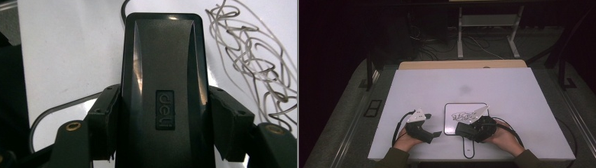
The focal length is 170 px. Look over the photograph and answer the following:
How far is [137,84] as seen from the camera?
8.2 cm

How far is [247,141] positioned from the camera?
0.206 feet

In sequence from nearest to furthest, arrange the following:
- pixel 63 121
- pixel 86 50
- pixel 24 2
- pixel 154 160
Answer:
pixel 154 160
pixel 63 121
pixel 86 50
pixel 24 2

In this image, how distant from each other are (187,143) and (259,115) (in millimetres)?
74

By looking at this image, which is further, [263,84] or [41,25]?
[41,25]

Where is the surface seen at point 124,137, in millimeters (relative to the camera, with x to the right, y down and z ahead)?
(-11, 24, 74)

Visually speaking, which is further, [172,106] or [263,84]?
[263,84]

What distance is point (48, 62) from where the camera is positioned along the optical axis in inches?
5.54

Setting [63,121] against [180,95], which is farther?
[63,121]

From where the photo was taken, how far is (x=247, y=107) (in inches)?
4.66

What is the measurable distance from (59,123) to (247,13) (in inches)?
6.94

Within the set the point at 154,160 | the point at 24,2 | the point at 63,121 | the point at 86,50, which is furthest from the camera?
the point at 24,2

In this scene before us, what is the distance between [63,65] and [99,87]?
0.126 ft

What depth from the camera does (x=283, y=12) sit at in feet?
0.464

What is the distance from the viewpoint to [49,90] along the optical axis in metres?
0.133

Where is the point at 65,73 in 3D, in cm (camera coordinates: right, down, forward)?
(-6.9, -0.9, 13.6)

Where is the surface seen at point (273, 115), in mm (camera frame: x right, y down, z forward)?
(87, 22, 116)

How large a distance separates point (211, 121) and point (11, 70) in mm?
225

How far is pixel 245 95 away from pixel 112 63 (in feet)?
0.344

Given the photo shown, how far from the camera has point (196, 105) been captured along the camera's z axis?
0.256 ft

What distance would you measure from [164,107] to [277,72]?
0.337 feet

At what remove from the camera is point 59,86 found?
133 millimetres

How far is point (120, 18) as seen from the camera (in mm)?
151
